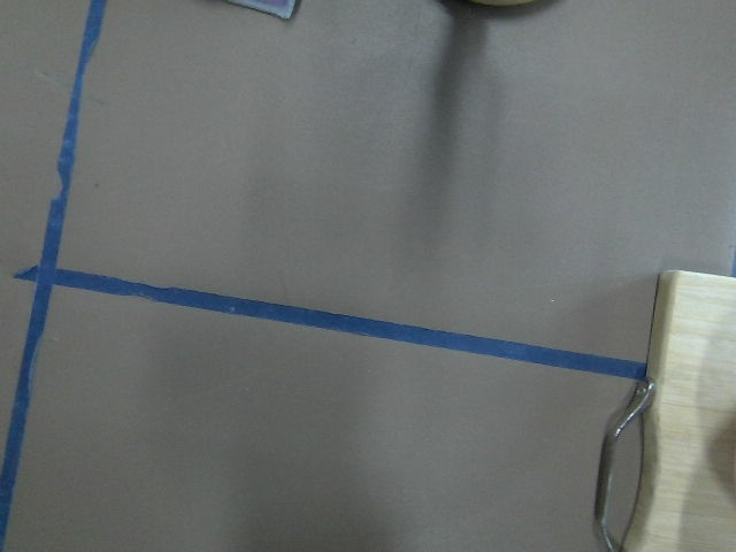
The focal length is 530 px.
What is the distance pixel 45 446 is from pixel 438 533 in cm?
23.8

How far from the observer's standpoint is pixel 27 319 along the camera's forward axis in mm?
317

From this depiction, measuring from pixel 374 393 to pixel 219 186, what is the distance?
153 millimetres

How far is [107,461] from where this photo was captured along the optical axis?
1.034ft

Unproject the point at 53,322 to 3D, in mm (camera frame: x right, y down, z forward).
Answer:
(-188, 29, 317)

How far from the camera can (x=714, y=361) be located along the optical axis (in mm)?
294

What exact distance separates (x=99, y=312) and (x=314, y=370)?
5.24 inches

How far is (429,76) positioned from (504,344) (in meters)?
0.164

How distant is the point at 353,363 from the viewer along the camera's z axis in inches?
12.27

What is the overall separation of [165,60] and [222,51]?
0.035 metres

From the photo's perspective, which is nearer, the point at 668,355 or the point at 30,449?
the point at 668,355

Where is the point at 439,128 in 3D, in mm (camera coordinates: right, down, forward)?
(42, -86, 314)

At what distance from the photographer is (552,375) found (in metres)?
0.309

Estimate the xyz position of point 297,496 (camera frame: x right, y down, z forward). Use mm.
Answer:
(-42, 130, 311)

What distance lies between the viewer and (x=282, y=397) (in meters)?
0.312

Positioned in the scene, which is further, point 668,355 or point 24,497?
point 24,497

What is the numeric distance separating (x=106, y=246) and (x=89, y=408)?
97 mm

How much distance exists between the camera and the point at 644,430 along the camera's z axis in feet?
1.000

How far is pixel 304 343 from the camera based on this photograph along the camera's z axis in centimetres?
31.3

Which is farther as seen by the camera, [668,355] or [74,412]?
[74,412]

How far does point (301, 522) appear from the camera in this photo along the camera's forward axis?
1.019ft
